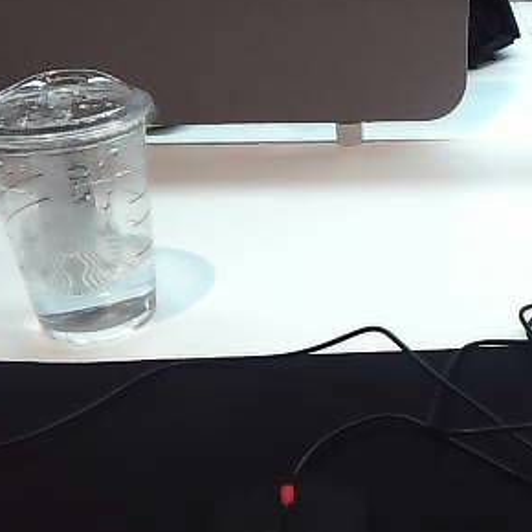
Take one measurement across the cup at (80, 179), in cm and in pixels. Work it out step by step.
True span ≈ 14.5 cm
Opposite edges: (34, 75), (144, 321)
Span in the image = √((144 - 34)² + (321 - 75)²) = 269 px
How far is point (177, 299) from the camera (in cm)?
49.3
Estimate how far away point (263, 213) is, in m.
0.605
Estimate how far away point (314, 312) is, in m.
0.475
